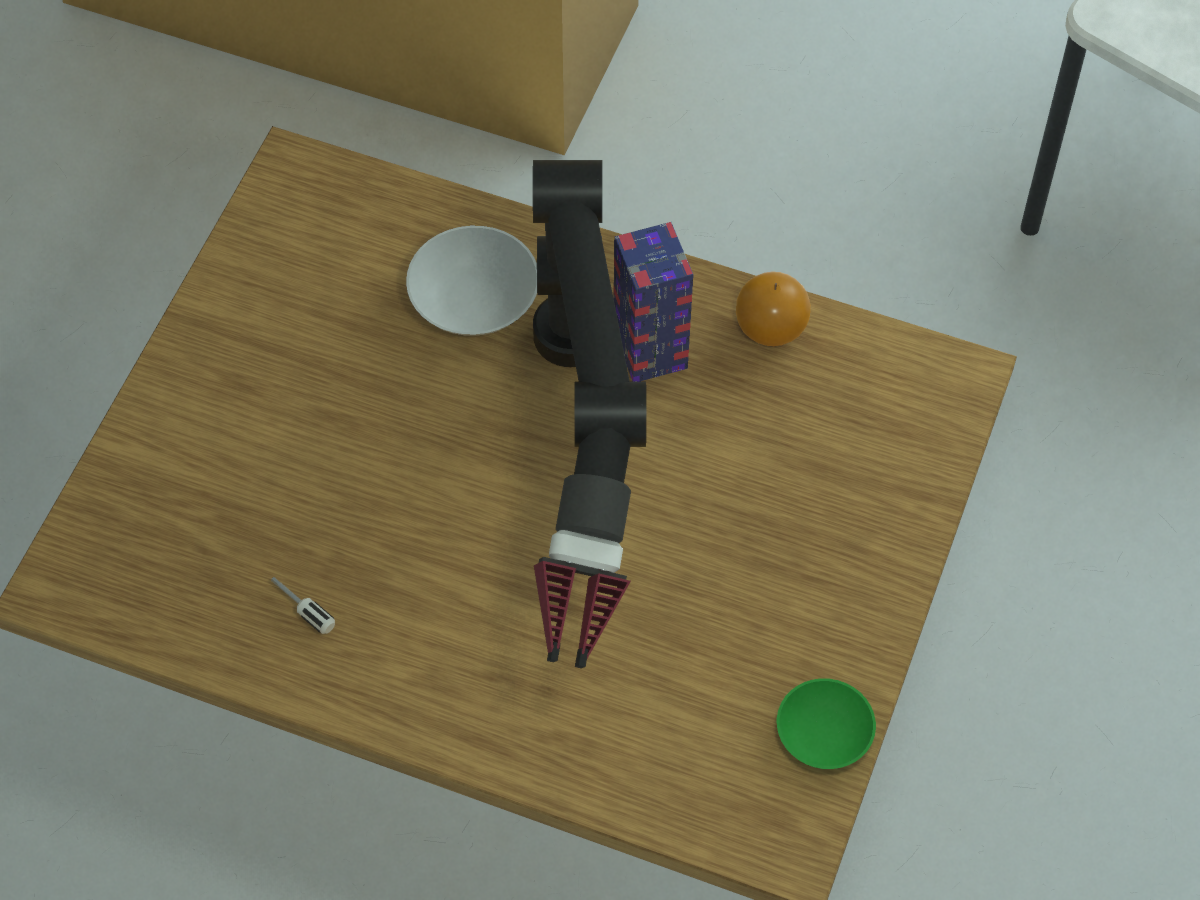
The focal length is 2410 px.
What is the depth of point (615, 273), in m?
2.627
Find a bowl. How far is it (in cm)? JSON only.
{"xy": [472, 280], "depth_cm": 276.6}
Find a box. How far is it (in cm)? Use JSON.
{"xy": [653, 301], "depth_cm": 257.1}
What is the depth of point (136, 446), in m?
2.654
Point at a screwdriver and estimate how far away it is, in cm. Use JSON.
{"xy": [310, 611], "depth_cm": 252.5}
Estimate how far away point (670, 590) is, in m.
2.562
